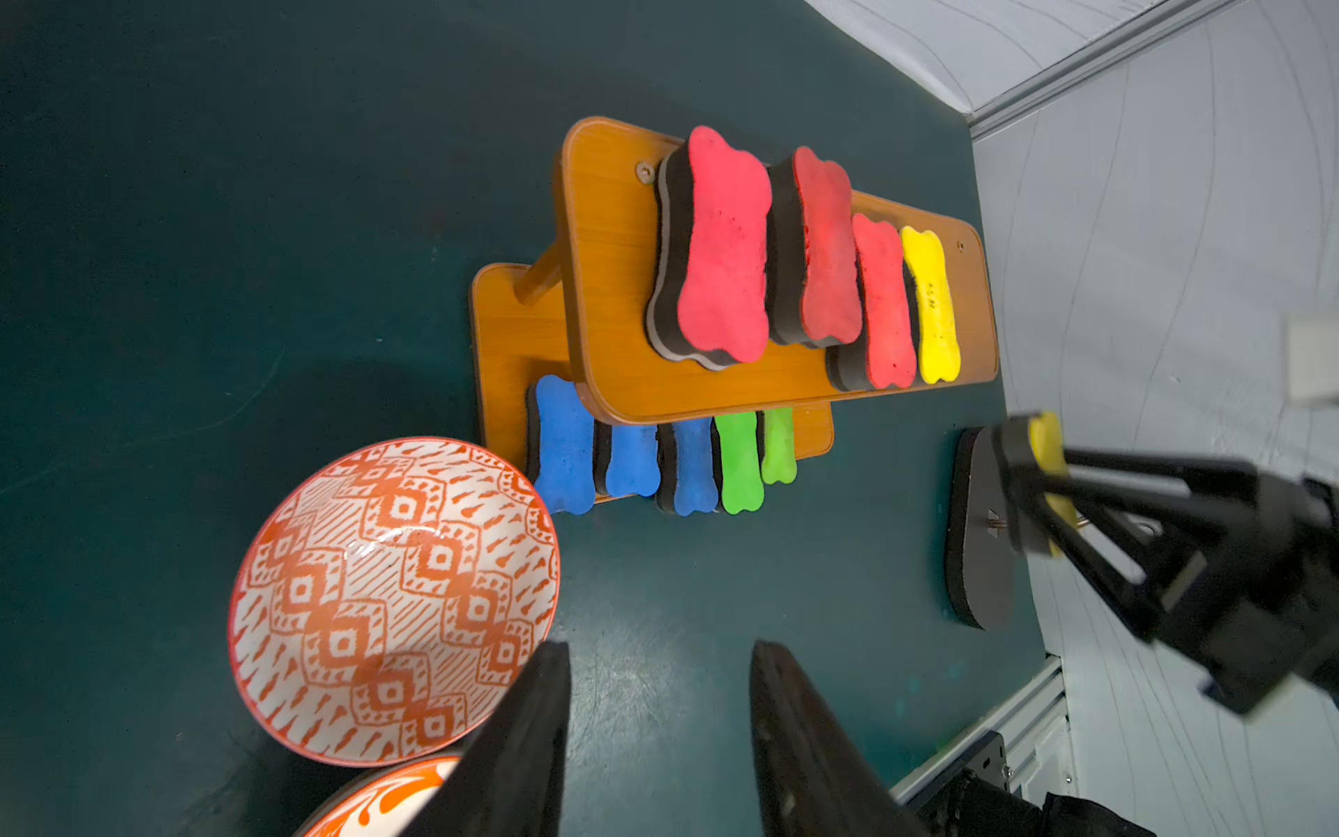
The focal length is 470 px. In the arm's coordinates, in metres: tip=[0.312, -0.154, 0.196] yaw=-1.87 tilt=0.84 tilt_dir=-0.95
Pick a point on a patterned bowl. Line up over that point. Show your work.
Patterned bowl: pixel (397, 588)
Going straight down, the gripper lands at: (473, 563)
Gap right in the picture: about -0.032 m
Gap up in the picture: about -0.009 m
Picture right, in the arm's axes = (cos(yaw), sin(yaw)) = (cos(-1.87), sin(-1.87)) = (-0.295, -0.956)
Picture up, in the arm's axes = (-sin(yaw), cos(yaw)) = (0.956, -0.295)
Move = gap right * picture right + gap up * picture up = -0.032 * (-0.295, -0.956) + (-0.009) * (0.956, -0.295) = (0.001, 0.033) m
New position = tip + move = (0.312, -0.154) + (0.001, 0.033) = (0.313, -0.121) m
Length of the move = sqrt(0.001^2 + 0.033^2) = 0.033 m
Lined up before the move (within 0.02 m)? 0.033 >= 0.02, so no
